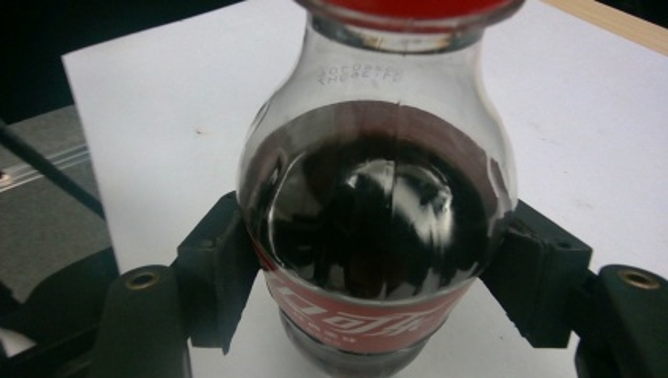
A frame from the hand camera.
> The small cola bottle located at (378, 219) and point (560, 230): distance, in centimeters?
4.7 cm
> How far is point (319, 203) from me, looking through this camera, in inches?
2.8 in
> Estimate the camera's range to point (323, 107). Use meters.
0.069 m
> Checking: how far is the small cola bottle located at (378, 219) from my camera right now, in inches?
2.7 in
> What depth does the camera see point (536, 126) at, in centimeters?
26.9 cm
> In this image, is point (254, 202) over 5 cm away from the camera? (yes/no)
Yes
